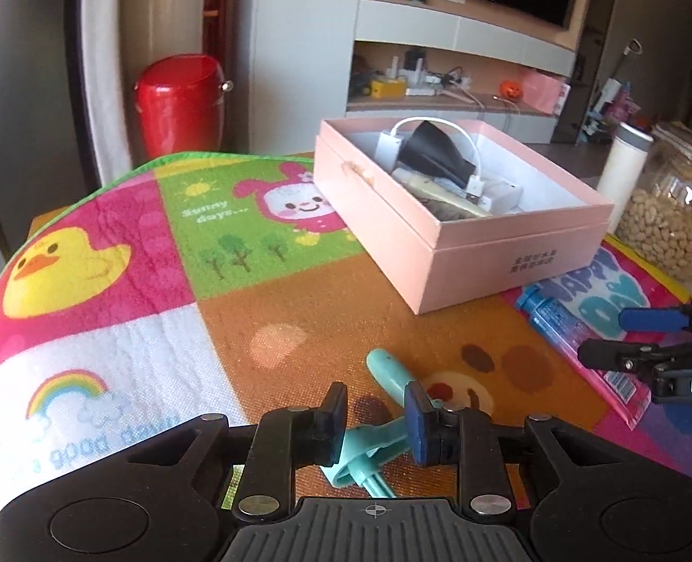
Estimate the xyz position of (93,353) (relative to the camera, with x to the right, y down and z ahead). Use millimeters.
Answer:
(-149, 41, 194)

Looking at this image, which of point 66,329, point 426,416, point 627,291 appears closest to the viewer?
point 426,416

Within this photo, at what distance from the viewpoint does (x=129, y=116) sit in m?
0.91

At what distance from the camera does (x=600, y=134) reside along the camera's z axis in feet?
9.32

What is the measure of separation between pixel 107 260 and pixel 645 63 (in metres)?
4.34

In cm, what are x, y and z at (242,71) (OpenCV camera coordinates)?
(-42.1, -83.3, 137.7)

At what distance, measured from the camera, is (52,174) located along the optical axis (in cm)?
81.7

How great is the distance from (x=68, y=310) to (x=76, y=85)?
87.5 centimetres

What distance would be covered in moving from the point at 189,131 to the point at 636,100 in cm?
409.0

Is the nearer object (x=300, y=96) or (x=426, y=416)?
(x=426, y=416)

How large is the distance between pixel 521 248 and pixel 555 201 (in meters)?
0.13

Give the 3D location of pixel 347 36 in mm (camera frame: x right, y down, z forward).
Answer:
(-10, -1013, 1408)

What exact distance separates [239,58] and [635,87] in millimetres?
3612

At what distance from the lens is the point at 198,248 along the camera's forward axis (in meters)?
0.28

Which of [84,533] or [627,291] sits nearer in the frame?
[84,533]

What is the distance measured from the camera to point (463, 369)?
0.707ft

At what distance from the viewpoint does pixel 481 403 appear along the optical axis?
197mm

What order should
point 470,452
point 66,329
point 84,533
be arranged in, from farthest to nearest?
point 66,329 > point 470,452 > point 84,533

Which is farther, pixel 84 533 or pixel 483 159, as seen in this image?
pixel 483 159

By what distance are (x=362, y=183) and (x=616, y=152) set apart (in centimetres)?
50.4

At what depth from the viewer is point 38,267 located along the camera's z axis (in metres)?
0.24

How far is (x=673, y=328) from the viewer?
20.9 cm

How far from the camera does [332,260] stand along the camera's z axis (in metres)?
0.28
